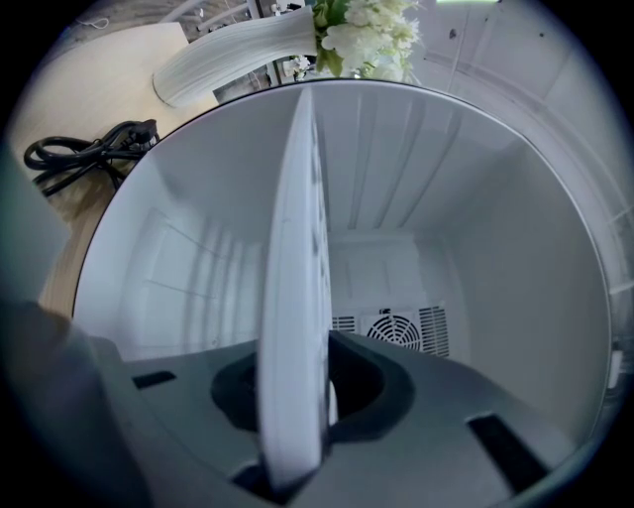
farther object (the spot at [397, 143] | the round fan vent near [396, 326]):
The round fan vent near [396, 326].
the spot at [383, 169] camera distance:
5.0 inches.
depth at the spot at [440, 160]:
4.2 inches.
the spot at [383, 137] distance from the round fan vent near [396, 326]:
8.8 inches.
